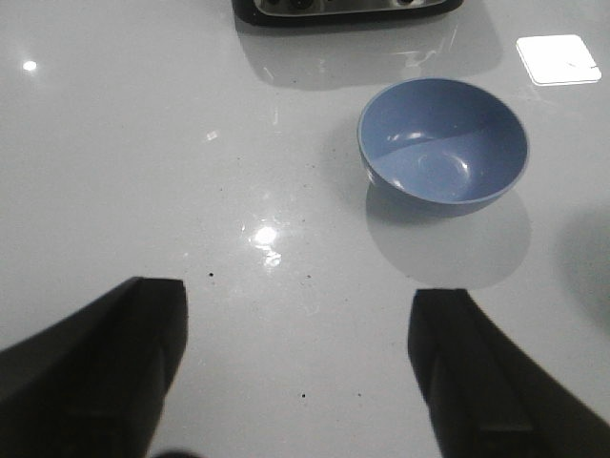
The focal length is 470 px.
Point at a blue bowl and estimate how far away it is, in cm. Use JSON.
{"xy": [443, 147], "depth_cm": 42.9}
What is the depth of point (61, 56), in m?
0.53
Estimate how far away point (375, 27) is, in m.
0.54
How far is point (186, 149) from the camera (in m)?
0.45
